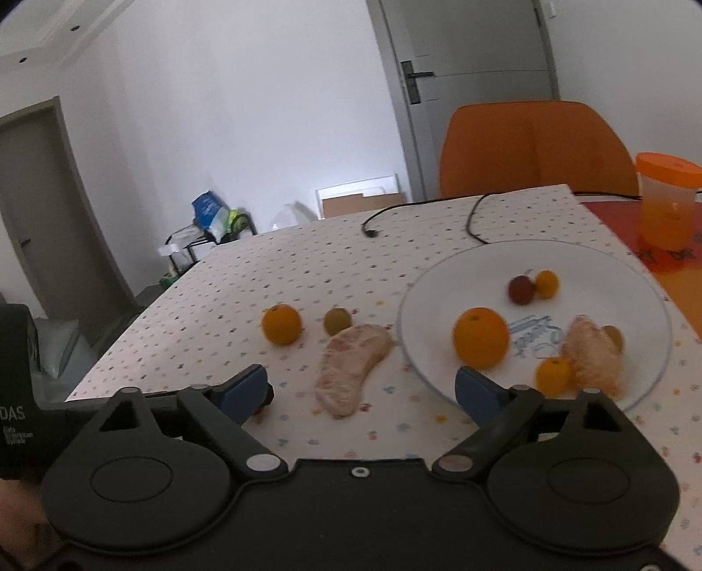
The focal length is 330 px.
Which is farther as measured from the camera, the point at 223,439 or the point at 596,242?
the point at 596,242

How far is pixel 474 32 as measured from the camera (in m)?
1.170

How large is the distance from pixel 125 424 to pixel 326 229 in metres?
0.510

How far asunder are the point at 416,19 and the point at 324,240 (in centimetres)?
146.4

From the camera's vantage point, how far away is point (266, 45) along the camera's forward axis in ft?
4.471

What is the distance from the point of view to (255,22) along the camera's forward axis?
128.0cm

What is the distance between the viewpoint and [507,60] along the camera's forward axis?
3.987 ft

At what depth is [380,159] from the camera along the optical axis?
1.654m

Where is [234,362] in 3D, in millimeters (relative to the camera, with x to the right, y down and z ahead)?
(-124, 69, 300)

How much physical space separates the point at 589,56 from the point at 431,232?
4.101 ft

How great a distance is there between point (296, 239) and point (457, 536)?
54.3 cm

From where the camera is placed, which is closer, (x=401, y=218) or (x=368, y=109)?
(x=401, y=218)

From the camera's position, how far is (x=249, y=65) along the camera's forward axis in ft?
4.710

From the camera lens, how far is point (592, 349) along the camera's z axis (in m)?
0.169

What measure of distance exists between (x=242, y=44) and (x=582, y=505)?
6.767 feet

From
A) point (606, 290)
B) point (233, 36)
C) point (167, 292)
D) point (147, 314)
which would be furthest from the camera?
point (233, 36)

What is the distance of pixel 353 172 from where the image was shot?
5.633 ft

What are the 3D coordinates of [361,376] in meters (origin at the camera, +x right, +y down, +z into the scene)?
(0.000, 0.063, 0.241)

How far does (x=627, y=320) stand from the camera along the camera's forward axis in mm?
191

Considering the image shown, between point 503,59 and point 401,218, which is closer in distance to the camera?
point 401,218

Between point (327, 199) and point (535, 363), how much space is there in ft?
5.588

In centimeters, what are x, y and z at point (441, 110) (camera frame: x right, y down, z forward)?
(40.3, -91.3, 143.8)

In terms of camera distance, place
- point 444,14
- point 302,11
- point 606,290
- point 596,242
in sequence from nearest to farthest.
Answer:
point 606,290, point 596,242, point 444,14, point 302,11
